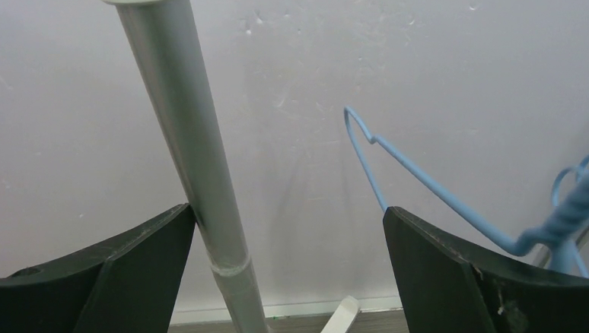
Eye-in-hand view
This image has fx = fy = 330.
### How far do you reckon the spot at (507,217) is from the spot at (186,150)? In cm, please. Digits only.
51.3

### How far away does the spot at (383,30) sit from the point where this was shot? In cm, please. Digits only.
32.1

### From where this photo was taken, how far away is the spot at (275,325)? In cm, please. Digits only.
54.5

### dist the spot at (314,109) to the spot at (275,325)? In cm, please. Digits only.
37.9

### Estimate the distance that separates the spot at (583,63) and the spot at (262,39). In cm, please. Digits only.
33.9

